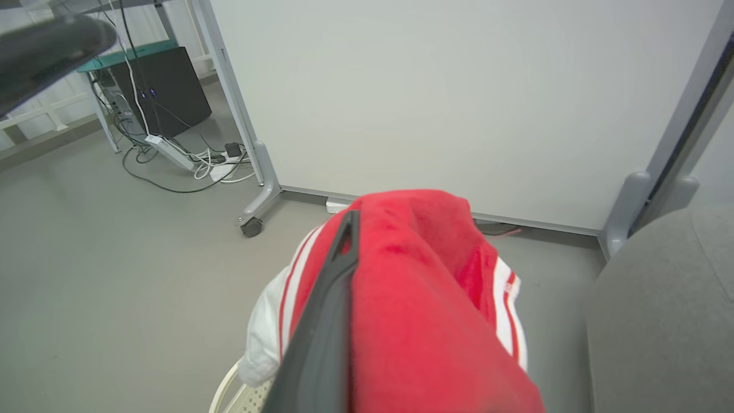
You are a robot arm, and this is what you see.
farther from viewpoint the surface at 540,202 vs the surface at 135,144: surface at 135,144
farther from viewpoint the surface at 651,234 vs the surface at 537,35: surface at 537,35
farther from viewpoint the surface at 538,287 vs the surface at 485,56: surface at 538,287
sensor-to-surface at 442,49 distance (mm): 535
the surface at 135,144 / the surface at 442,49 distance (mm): 1907
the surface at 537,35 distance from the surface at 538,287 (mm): 512
